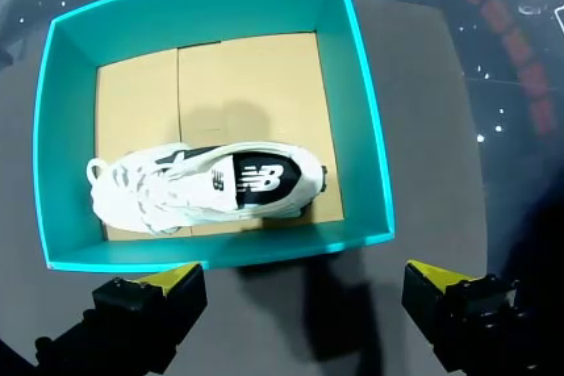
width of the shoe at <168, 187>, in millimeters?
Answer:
roughly 77 mm
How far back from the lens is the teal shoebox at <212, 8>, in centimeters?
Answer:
I'd estimate 29.4 cm.
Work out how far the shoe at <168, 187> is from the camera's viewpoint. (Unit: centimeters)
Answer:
26.5 cm, roughly.
